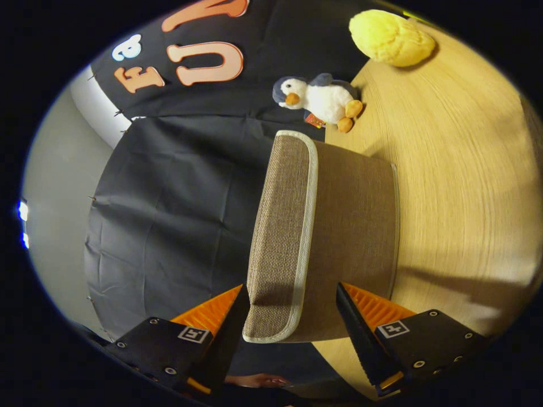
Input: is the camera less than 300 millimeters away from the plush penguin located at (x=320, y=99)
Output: Nope
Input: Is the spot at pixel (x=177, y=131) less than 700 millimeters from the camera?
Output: Nope
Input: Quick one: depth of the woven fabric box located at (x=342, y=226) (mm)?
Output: ~179 millimeters
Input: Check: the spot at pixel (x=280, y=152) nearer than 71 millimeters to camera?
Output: Nope
